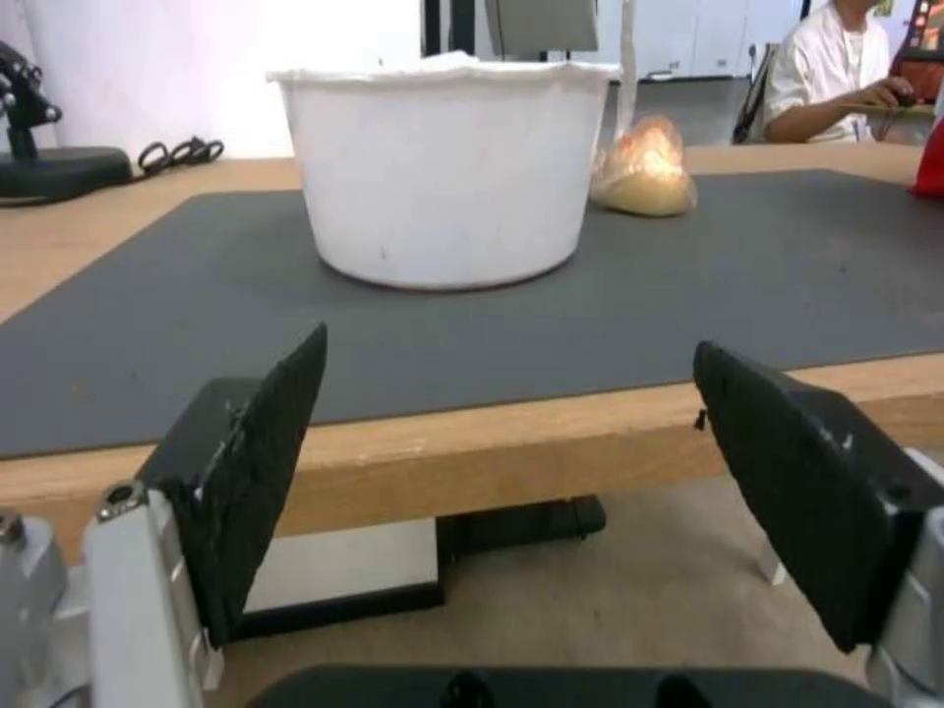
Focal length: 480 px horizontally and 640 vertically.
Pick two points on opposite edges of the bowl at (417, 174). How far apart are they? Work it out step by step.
Actual size ≈ 18.7 cm
Opposite edges: (303, 187), (593, 156)
Apparent size = √((593 - 303)² + (187 - 156)²) = 292 px
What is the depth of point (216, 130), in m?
0.71
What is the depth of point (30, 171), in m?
0.51
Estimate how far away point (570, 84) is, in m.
0.26
